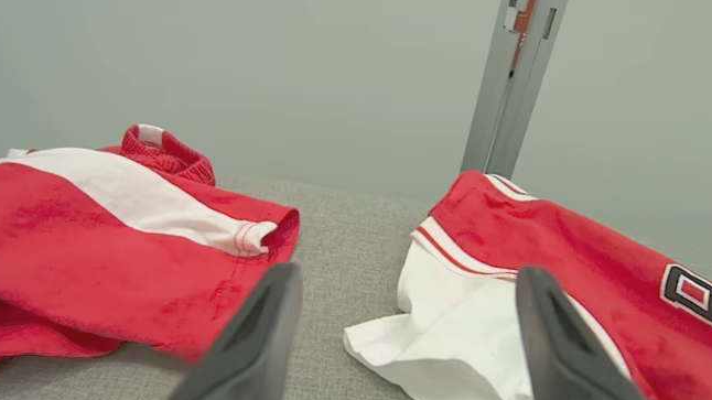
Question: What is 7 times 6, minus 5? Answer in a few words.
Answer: 37

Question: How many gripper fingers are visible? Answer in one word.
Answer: Two

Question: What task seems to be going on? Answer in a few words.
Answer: handling or folding clothes

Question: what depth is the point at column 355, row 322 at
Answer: 276 mm

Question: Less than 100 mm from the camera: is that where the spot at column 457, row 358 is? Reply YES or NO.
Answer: NO

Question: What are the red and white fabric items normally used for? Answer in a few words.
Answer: wearing as clothing

